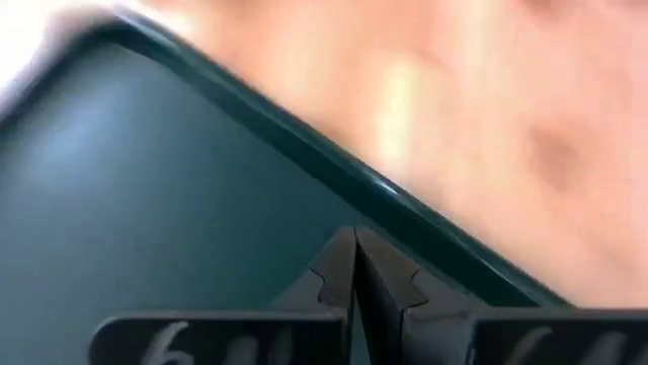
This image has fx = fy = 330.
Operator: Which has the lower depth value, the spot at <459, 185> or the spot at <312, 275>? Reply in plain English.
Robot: Of the spot at <312, 275> and the spot at <459, 185>, the one nearer the lens is the spot at <312, 275>.
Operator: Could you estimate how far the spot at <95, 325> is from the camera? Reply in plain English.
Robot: From the lens, the spot at <95, 325> is about 0.21 m away.
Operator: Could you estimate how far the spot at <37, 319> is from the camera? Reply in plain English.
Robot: The spot at <37, 319> appears at a camera distance of 0.22 m.
